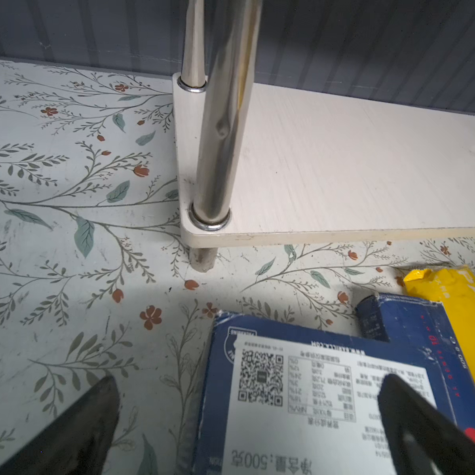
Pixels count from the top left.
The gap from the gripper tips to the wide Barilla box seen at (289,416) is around 2 inches.
